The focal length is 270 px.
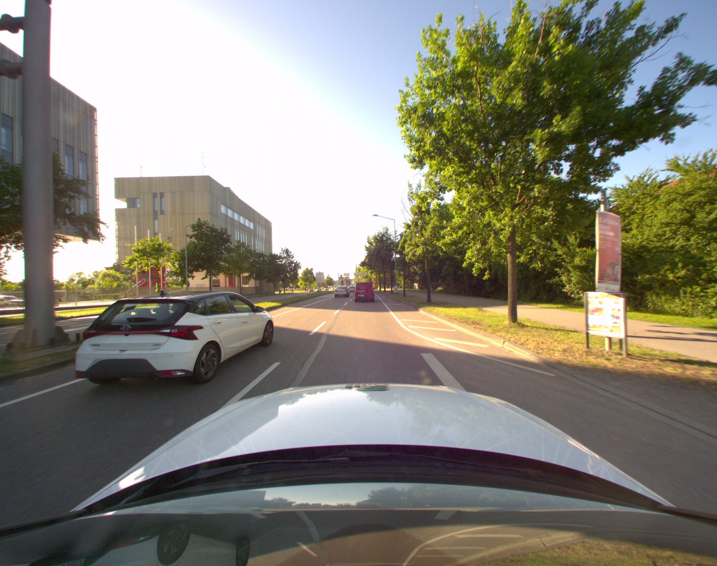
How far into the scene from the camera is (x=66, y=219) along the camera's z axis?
747 inches

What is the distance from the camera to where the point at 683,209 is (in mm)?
11810

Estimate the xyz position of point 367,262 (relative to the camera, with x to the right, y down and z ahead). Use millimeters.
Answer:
(960, -4030, 59166)

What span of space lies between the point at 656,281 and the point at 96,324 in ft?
56.2

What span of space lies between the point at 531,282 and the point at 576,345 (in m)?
15.7

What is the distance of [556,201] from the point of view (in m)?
7.66

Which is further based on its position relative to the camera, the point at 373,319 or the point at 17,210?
the point at 17,210

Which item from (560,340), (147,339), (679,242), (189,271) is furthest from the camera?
(189,271)

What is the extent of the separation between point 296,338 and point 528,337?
6.18 metres

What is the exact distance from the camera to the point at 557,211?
25.2ft

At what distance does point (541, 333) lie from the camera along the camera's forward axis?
24.5 feet

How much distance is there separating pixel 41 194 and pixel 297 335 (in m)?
6.35

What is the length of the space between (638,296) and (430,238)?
1123 cm

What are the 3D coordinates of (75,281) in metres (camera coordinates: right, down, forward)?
(-46.17, 0.04, 42.98)

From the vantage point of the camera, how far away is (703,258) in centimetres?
1028

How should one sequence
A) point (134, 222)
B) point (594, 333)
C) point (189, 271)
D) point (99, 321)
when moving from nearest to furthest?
point (99, 321), point (594, 333), point (189, 271), point (134, 222)

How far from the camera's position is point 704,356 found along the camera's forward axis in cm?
517

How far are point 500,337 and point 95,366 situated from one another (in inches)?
293

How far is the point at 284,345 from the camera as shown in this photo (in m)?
6.84

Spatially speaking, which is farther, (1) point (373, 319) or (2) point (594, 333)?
(1) point (373, 319)

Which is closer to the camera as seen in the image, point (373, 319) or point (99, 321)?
point (99, 321)

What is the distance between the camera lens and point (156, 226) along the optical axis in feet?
167

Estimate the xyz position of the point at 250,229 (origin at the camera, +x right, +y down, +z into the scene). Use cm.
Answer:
(-2996, -1362, 7084)
